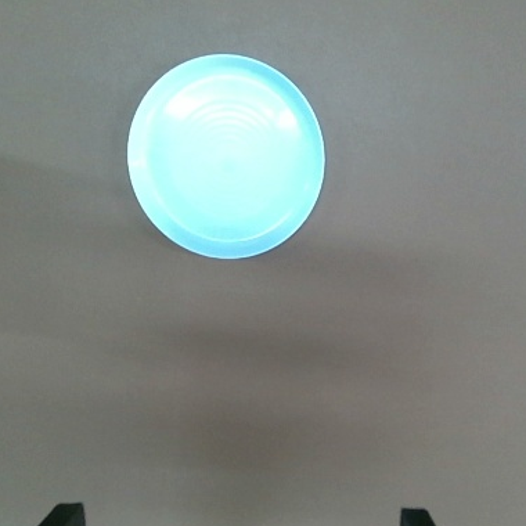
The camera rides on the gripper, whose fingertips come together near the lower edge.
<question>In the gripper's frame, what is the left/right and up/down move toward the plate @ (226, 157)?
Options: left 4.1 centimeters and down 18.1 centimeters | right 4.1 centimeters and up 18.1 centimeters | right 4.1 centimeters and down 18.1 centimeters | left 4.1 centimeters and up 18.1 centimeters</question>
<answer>left 4.1 centimeters and up 18.1 centimeters</answer>
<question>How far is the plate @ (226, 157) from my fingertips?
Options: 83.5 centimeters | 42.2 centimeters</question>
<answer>42.2 centimeters</answer>
